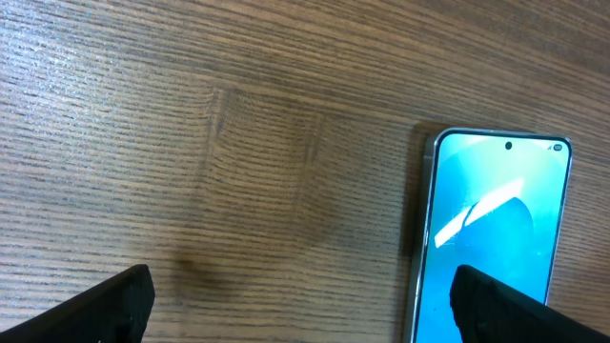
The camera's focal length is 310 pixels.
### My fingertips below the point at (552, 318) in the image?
Nope

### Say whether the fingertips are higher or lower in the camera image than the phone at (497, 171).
Lower

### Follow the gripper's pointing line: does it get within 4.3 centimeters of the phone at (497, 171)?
Nope

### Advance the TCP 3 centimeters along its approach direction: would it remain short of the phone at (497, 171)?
Yep

